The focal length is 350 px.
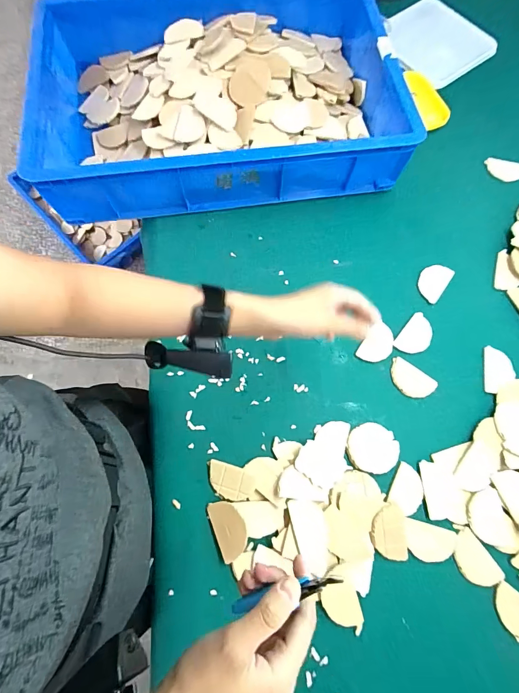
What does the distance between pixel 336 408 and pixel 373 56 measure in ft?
2.062

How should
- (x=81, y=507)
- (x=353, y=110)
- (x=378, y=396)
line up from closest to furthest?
1. (x=81, y=507)
2. (x=378, y=396)
3. (x=353, y=110)

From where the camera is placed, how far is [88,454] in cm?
31.8

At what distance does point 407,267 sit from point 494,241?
16.6 cm

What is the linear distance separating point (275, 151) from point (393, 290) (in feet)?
0.937

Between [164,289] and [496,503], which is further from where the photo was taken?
[496,503]

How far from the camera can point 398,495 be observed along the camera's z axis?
0.473 meters

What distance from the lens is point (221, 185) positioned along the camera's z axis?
1.853 ft

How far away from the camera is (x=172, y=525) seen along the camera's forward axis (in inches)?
18.29

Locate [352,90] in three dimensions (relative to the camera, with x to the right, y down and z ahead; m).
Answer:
(0.184, -0.502, 0.658)

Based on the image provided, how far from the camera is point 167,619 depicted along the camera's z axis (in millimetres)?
427

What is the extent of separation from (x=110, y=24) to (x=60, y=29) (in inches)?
3.69

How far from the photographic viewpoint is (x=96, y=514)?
0.932ft

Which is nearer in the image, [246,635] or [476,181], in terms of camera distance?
[246,635]

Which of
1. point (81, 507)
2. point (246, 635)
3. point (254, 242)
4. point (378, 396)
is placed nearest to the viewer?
point (246, 635)

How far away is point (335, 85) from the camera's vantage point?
622mm

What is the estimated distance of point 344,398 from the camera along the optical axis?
1.703 ft

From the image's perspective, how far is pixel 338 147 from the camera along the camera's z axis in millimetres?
506

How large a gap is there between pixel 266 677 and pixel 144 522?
0.189 meters

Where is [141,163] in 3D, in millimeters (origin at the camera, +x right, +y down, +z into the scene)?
(-170, -262, 488)

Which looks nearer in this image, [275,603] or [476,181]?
[275,603]

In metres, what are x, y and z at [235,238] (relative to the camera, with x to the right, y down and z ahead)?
(-0.041, -0.188, 0.592)

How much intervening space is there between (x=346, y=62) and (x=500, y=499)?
0.823m
